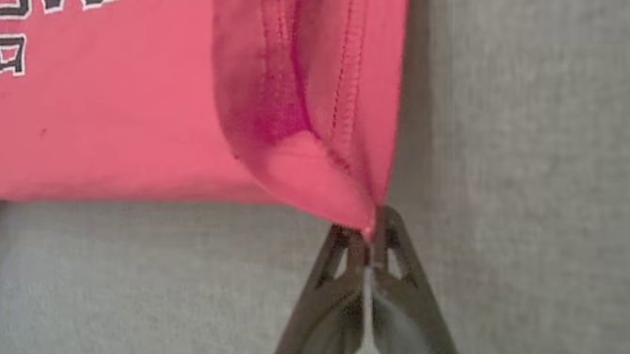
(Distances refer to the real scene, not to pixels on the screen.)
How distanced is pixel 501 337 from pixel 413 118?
0.06 metres

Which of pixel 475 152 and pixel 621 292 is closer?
pixel 621 292

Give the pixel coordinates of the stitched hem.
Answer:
[325, 179]

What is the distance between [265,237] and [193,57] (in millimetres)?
67

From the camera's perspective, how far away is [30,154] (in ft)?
0.74

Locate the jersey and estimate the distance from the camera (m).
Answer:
[136,113], 0.182 m

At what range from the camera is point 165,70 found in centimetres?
17.5

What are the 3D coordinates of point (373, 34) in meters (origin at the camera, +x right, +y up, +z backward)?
(0.016, 0.038, -0.124)

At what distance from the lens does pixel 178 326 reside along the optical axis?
0.641ft

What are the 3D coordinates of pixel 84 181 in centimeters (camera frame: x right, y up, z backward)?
(-9.1, -0.2, -19.6)

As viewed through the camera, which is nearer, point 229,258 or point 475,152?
point 475,152

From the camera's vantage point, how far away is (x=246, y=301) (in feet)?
0.56

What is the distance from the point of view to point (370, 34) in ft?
0.41

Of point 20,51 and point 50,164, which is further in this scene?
point 20,51

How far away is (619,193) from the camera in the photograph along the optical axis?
9.7 centimetres

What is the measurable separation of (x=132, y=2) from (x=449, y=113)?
14.1 cm

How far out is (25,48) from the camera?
25.6 centimetres

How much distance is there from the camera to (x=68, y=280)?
0.25 metres
